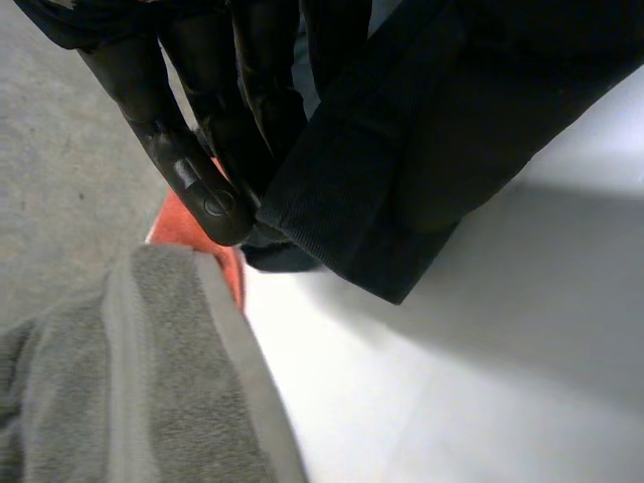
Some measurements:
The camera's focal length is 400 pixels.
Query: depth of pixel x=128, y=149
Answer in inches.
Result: Somewhere near 22.1 inches.
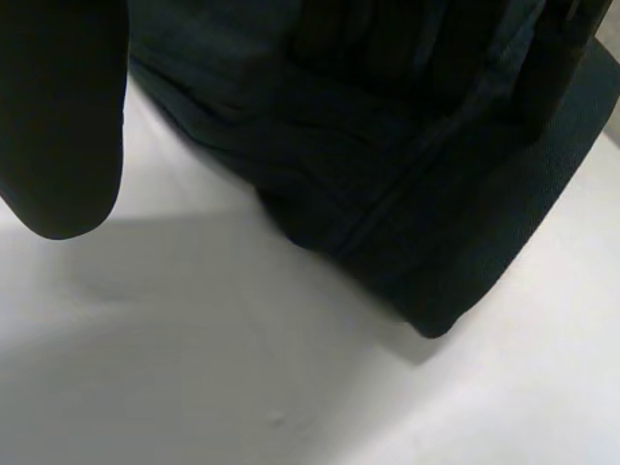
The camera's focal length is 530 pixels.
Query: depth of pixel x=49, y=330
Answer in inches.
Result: Somewhere near 9.4 inches.
